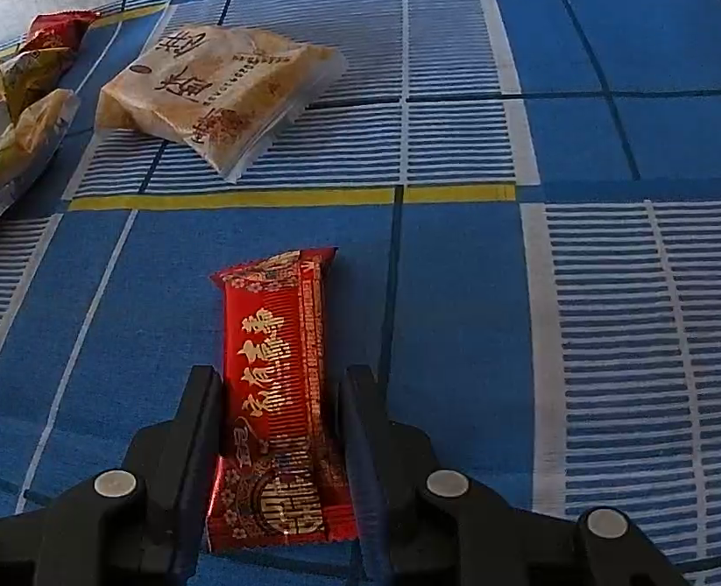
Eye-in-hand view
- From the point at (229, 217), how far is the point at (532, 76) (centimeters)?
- 12.7 cm
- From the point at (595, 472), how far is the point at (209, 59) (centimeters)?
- 19.6 cm
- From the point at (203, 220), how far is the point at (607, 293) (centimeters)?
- 13.0 cm
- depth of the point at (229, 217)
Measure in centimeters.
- 17.5 cm
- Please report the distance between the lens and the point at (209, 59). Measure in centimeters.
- 19.6 cm
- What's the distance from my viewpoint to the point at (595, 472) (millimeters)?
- 116 mm
